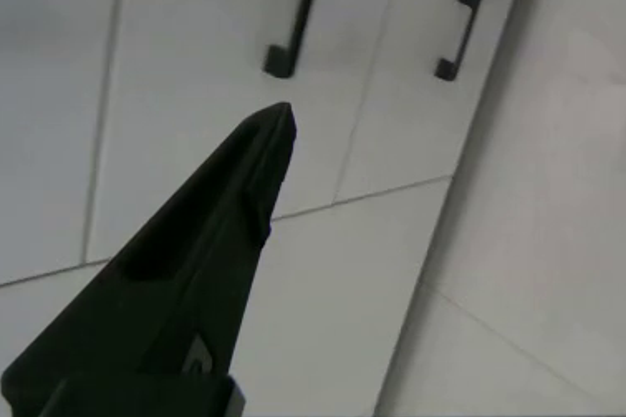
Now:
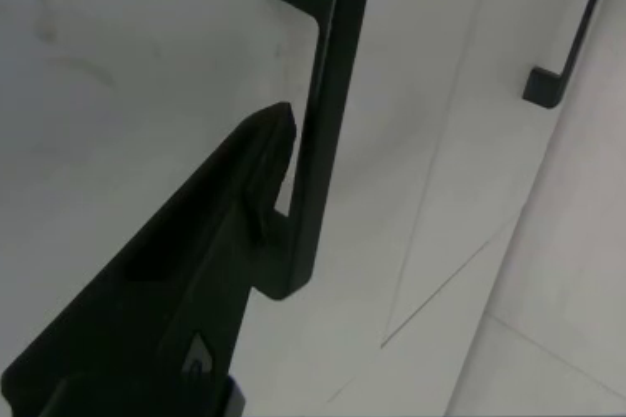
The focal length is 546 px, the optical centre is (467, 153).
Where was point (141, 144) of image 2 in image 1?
[264, 1]
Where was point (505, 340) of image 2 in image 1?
[454, 307]
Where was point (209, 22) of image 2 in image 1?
out of view
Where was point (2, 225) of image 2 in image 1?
[225, 10]
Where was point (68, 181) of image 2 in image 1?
[243, 4]
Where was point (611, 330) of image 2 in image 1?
[530, 293]
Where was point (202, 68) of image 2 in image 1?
out of view
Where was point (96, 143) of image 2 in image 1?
out of view
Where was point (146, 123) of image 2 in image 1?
out of view
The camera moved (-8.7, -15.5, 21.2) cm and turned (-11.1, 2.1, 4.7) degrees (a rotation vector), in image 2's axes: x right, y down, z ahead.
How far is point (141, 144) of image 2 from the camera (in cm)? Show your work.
Same point in image 1: (264, 1)
Lens distortion: small
With the camera's turn undone = (264, 1) rotated by (11.1, -2.1, -4.7) degrees = (207, -104)
Disparity in y = -104 - 144 = -248 px
Pixels from centre = -104 - 153 = -257 px
Depth = (focal length × move down - pixels from centre × move ahead) / disparity = (546 × (-15.5) - (-257) × 21.2) / (-248) = (-8463 - (-5448.4)) / (-248) = -3014.6 / (-248) = 12.2 cm
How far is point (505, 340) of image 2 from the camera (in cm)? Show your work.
Same point in image 1: (454, 307)
Lens distortion: small
With the camera's turn undone = (454, 307) rotated by (11.1, -2.1, -4.7) degrees = (443, 199)
Disparity in y = 199 - 340 = -141 px
Pixels from centre = 199 - 153 = 46 px
Depth = (focal length × move down - pixels from centre × move ahead) / disparity = (546 × (-15.5) - 46 × 21.2) / (-141) = (-8463 - 975.2) / (-141) = -9438.2 / (-141) = 66.9 cm
